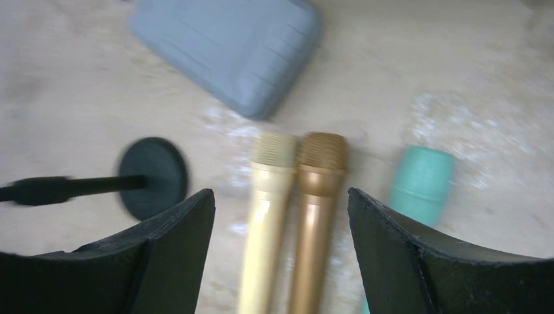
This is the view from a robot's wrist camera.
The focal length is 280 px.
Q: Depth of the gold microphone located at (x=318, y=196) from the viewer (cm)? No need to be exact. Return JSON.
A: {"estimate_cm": 25}
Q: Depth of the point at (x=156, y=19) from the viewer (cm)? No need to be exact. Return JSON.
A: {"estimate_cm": 30}
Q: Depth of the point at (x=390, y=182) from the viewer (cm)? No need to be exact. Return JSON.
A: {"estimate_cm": 27}
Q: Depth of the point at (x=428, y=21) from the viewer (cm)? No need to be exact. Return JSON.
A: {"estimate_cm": 26}
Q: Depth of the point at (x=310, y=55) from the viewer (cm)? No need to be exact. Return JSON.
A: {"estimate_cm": 29}
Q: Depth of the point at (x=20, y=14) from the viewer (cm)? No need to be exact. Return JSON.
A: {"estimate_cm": 44}
